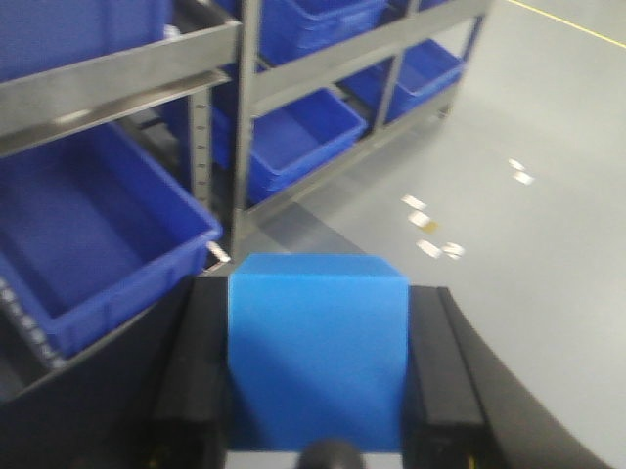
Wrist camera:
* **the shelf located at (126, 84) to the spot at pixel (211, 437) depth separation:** 0.6m
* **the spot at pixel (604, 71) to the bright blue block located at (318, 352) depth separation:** 2.4m
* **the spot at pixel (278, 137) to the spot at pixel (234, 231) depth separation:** 0.2m
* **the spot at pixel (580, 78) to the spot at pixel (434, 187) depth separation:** 0.7m
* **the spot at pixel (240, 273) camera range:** 0.1m
